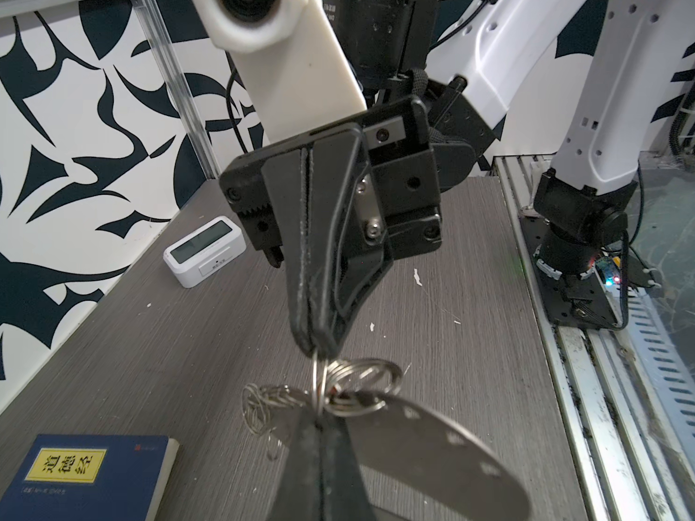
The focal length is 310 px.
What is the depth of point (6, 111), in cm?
46.7
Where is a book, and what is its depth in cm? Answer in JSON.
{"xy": [87, 486], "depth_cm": 34.1}
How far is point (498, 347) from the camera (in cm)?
39.3
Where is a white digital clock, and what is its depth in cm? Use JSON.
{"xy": [214, 244], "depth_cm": 56.5}
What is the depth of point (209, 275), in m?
0.573
